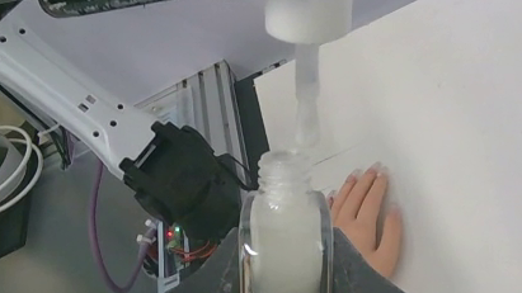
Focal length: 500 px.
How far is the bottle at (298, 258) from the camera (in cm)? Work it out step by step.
True size ≈ 2.1 cm
Opposite edges: (240, 258), (330, 258)
Size in pixels = 330 − 240 = 90 px
Depth = focal length × true size ÷ size in pixels = 500 × 2.1 ÷ 90 = 11.7 cm
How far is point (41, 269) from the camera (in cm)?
66.3
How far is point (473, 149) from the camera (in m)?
0.51
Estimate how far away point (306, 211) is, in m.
0.11
